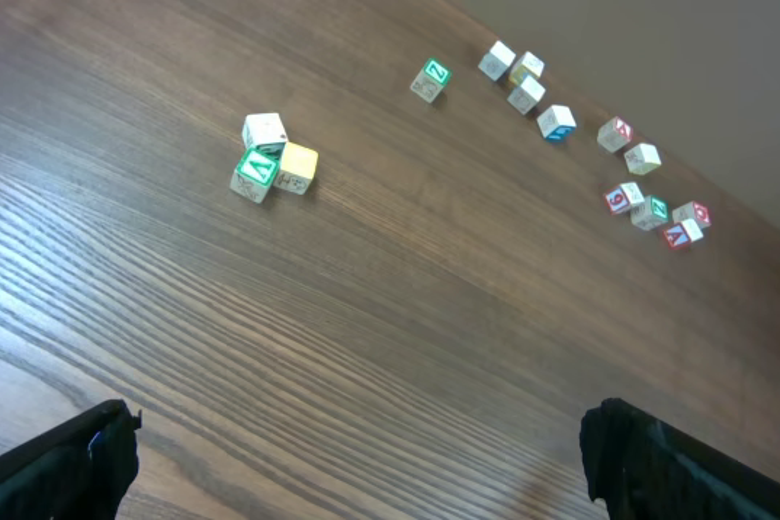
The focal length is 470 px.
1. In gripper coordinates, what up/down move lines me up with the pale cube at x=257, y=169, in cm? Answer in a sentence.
In gripper coordinates, the vertical correction needed to align with the pale cube at x=257, y=169 is 3.3 centimeters down.
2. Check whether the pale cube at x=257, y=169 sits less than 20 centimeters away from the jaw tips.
no
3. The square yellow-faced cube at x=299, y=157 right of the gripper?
no
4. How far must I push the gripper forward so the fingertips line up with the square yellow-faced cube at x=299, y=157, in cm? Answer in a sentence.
Looking down the gripper's axis, the fingertips are behind the square yellow-faced cube at x=299, y=157 by 33.9 centimeters.
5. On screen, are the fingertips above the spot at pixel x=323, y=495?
Yes.
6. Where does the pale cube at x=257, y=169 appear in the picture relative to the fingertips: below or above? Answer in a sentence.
In the picture, the pale cube at x=257, y=169 is above the fingertips.
